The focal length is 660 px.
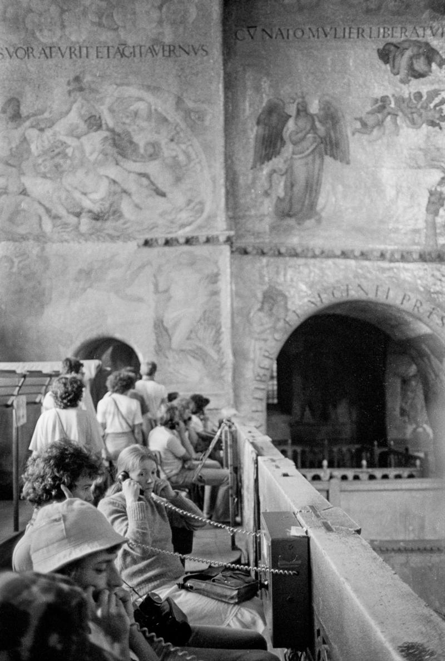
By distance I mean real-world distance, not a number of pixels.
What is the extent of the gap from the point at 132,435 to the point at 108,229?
7.09 meters

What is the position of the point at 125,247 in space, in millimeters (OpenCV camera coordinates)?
(-1958, -1681, 13320)

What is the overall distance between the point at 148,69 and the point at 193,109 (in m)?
1.21

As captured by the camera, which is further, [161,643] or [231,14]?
[231,14]

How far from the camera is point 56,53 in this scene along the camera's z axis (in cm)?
1321

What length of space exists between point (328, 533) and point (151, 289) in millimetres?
10238

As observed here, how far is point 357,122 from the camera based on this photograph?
1409cm

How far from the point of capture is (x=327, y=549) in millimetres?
3117

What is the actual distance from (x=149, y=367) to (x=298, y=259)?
224 inches

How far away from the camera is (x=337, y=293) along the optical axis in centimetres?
1393

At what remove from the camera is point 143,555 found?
3932mm

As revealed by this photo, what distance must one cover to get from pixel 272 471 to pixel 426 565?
9.57 m

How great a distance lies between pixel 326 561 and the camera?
3062 mm

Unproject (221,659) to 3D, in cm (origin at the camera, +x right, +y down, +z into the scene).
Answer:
(-1, 144, 288)

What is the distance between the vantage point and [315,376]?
19156 mm

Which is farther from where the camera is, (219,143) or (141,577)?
(219,143)

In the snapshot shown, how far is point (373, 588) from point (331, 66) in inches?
526

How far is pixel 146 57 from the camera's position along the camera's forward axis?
1321cm

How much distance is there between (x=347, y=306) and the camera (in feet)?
48.9

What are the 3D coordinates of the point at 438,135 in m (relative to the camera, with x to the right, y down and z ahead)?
(4.68, -4.23, 14.21)

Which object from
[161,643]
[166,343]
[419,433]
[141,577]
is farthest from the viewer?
[419,433]

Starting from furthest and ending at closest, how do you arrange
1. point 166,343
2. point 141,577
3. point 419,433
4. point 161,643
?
point 419,433
point 166,343
point 141,577
point 161,643

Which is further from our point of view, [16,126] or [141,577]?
[16,126]
